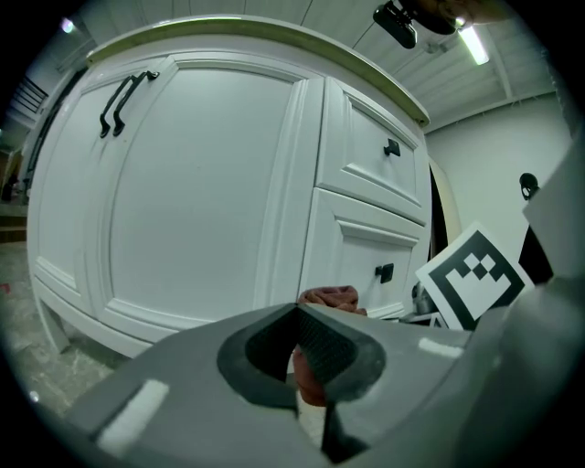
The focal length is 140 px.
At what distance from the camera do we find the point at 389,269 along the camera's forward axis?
0.188 metres

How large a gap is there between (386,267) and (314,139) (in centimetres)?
21.0

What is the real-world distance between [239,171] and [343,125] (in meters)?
0.165

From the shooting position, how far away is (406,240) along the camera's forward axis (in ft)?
0.708

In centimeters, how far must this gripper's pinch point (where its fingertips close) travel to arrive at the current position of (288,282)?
4.3

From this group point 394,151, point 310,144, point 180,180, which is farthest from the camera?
point 394,151

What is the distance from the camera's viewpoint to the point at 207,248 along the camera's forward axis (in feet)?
0.421

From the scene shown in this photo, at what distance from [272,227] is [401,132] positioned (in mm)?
340

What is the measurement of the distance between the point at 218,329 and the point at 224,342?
0.58 inches

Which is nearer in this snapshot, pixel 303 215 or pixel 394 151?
pixel 303 215

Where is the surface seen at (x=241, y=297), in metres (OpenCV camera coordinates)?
(-0.057, 0.071, 0.141)

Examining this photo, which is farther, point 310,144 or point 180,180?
point 310,144

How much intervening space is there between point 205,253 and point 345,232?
0.549 ft

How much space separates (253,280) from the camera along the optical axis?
144 mm

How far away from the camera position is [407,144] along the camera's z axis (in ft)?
0.735

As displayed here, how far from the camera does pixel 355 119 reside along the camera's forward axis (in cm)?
17.9

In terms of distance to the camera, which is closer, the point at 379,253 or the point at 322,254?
the point at 322,254

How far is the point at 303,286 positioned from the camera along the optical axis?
155mm

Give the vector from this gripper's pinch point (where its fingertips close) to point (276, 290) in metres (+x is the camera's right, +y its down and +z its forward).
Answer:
(-0.026, 0.010, 0.038)

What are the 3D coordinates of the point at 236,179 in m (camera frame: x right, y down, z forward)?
(-0.060, -0.059, 0.135)

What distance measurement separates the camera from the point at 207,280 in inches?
5.08

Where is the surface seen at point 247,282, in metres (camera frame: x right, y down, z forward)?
(-0.050, 0.053, 0.142)

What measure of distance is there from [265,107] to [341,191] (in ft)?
0.493

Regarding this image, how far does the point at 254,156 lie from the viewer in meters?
0.140

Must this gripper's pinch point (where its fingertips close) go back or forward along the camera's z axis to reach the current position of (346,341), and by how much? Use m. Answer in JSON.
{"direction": "back", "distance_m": 0.054}

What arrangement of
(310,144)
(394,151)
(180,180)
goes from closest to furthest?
1. (180,180)
2. (310,144)
3. (394,151)

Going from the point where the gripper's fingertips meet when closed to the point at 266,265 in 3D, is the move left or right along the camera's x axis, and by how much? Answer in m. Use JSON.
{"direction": "left", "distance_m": 0.036}
